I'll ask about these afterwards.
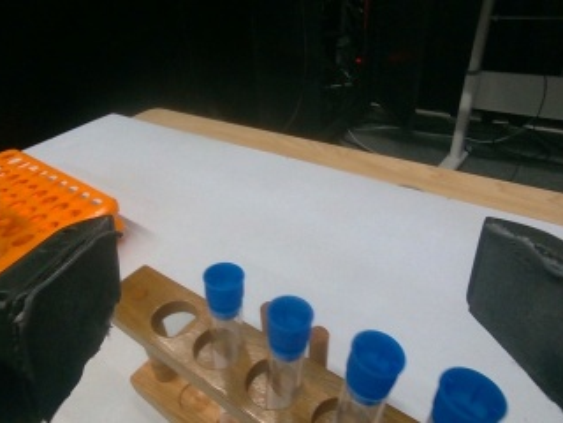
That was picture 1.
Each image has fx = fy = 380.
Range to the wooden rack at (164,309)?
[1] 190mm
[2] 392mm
[1] 190mm
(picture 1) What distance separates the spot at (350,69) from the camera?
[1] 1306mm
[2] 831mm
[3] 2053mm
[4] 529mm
[3] 2053mm
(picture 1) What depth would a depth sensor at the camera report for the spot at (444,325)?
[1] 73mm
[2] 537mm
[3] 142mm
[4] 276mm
[4] 276mm
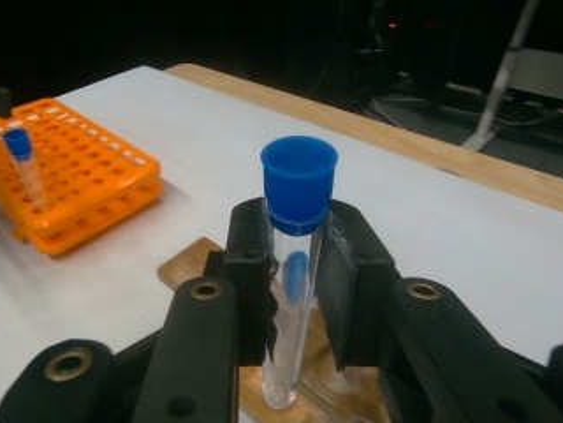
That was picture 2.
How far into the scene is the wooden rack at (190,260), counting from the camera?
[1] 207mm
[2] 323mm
[1] 207mm
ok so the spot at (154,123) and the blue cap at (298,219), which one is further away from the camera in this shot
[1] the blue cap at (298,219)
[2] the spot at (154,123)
[2] the spot at (154,123)
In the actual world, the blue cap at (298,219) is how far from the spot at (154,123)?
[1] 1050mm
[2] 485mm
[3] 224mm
[2] 485mm
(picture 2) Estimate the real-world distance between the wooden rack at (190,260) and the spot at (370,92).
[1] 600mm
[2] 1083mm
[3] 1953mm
[3] 1953mm
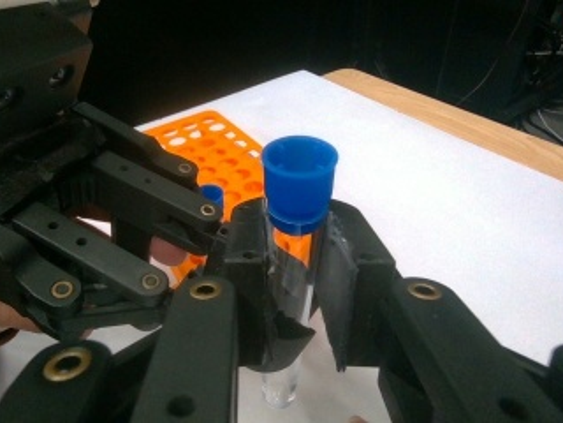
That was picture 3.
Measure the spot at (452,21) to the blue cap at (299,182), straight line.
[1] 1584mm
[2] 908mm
[1] 1584mm
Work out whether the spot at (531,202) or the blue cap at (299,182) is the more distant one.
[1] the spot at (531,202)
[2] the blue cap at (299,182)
[1] the spot at (531,202)
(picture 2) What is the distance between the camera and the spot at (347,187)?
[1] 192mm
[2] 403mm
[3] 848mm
[2] 403mm
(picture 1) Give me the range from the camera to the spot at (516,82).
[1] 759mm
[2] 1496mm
[2] 1496mm
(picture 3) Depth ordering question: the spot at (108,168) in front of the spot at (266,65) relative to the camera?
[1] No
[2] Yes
[2] Yes
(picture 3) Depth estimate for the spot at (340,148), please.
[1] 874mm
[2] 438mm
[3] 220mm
[2] 438mm
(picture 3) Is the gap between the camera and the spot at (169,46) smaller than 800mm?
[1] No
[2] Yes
[1] No
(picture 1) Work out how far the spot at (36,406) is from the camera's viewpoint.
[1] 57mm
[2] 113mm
[1] 57mm
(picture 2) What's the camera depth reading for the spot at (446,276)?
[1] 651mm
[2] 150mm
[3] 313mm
[3] 313mm
